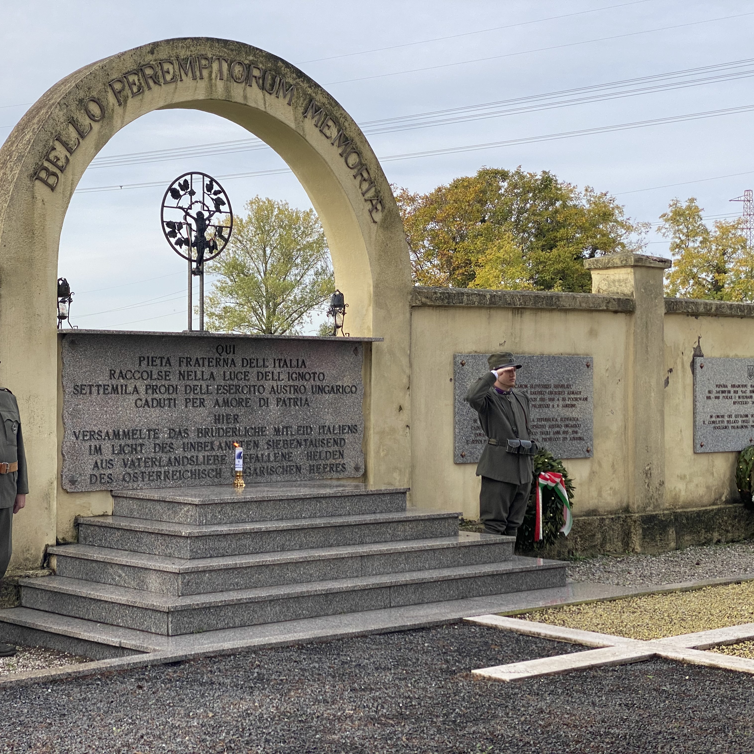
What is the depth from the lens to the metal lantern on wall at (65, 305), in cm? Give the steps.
Opposite edges: (61, 277), (60, 328)
True size across the view ≈ 37.7 cm
Apparent size = sqrt((61 - 60)^2 + (328 - 277)^2) = 51 px
Focal length ≈ 1090 px
Distance from the camera = focal length * true size / apparent size = 1090 * 37.7 / 51 = 805.7 cm
